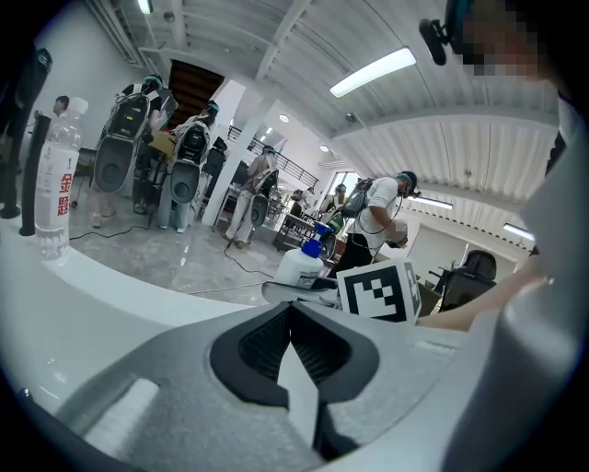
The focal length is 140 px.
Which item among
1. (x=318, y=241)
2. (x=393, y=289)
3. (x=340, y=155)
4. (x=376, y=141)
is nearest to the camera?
(x=393, y=289)

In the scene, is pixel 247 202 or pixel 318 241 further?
pixel 247 202

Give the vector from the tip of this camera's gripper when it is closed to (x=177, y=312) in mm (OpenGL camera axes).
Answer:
(-186, -66, -50)

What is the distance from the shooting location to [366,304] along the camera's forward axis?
129 millimetres

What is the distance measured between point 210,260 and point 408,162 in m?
3.775

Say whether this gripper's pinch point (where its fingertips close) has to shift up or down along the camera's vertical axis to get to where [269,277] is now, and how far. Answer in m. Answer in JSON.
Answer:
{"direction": "down", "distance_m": 0.458}

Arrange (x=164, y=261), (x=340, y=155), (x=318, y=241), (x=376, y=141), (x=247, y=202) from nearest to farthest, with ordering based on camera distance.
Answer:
(x=318, y=241), (x=164, y=261), (x=247, y=202), (x=376, y=141), (x=340, y=155)

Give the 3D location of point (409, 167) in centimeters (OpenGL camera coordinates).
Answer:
(247.7, 143.7, -228.8)

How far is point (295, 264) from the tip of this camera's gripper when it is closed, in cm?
8.7

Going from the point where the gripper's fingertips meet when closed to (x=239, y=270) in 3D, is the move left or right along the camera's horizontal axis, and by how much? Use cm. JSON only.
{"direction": "left", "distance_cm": 58.6}

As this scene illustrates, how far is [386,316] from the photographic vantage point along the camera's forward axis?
11.6 centimetres

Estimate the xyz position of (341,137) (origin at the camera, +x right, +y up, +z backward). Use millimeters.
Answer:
(981, 1947, -2383)

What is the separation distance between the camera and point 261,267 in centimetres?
173.9

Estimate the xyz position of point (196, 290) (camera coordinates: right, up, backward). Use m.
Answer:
(-0.706, -0.413, -0.857)

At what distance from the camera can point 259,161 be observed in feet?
5.711

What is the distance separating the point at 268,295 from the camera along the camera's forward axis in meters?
0.192

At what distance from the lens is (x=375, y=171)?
3209 millimetres

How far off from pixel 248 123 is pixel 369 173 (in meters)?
3.138

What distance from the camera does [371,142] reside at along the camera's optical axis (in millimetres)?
2293

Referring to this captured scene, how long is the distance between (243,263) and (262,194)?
0.952 m

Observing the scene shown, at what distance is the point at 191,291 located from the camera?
82.3cm

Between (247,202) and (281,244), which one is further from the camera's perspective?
(281,244)

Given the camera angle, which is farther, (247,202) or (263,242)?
(263,242)

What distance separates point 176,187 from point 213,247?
0.813 meters

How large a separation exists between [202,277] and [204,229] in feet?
3.857

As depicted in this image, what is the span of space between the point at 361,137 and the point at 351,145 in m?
0.399

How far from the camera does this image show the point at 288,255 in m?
0.206
